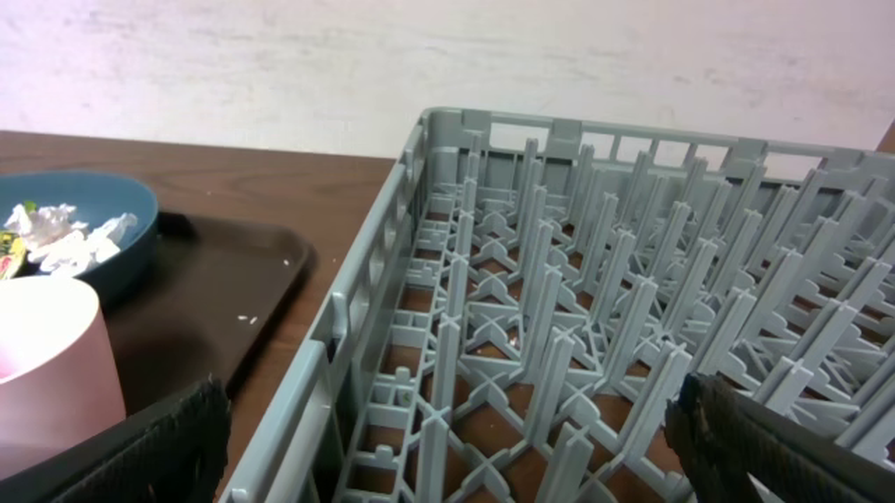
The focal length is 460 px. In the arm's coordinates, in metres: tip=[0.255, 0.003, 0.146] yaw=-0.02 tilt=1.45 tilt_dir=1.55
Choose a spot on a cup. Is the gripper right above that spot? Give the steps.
Cup: pixel (60, 386)
Spot straight below the gripper: below the picture
Error right in the picture ≈ -0.163 m
Error up in the picture ≈ 0.070 m
Picture right, in the arm's axes = (cos(yaw), sin(yaw)) = (cos(-0.02), sin(-0.02)) = (1.000, -0.020)
Picture up, in the arm's axes = (-sin(yaw), cos(yaw)) = (0.020, 1.000)
Move = error right × picture right + error up × picture up = -0.163 × (1.000, -0.020) + 0.070 × (0.020, 1.000) = (-0.162, 0.073) m
New position = tip + move = (0.255, 0.003) + (-0.162, 0.073) = (0.093, 0.076) m
Length of the move = √((-0.162)² + 0.073²) = 0.178 m
Lined up (within 0.02 m)? 0.178 ≥ 0.02, so no
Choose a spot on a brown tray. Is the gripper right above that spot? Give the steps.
Brown tray: pixel (221, 278)
Spot straight below the gripper: below the picture
Error right in the picture ≈ -0.179 m
Error up in the picture ≈ 0.238 m
Picture right, in the arm's axes = (cos(yaw), sin(yaw)) = (cos(-0.02), sin(-0.02)) = (1.000, -0.020)
Picture up, in the arm's axes = (-sin(yaw), cos(yaw)) = (0.020, 1.000)
Move = error right × picture right + error up × picture up = -0.179 × (1.000, -0.020) + 0.238 × (0.020, 1.000) = (-0.174, 0.242) m
New position = tip + move = (0.255, 0.003) + (-0.174, 0.242) = (0.081, 0.245) m
Length of the move = √((-0.174)² + 0.242²) = 0.298 m
Lined up (within 0.02 m)? 0.298 ≥ 0.02, so no
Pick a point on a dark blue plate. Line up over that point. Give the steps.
Dark blue plate: pixel (106, 196)
Spot straight below the gripper: below the picture
Error right in the picture ≈ -0.297 m
Error up in the picture ≈ 0.298 m
Picture right, in the arm's axes = (cos(yaw), sin(yaw)) = (cos(-0.02), sin(-0.02)) = (1.000, -0.020)
Picture up, in the arm's axes = (-sin(yaw), cos(yaw)) = (0.020, 1.000)
Move = error right × picture right + error up × picture up = -0.297 × (1.000, -0.020) + 0.298 × (0.020, 1.000) = (-0.291, 0.304) m
New position = tip + move = (0.255, 0.003) + (-0.291, 0.304) = (-0.036, 0.307) m
Length of the move = √((-0.291)² + 0.304²) = 0.421 m
Lined up already (within 0.02 m)? 0.421 ≥ 0.02, so no
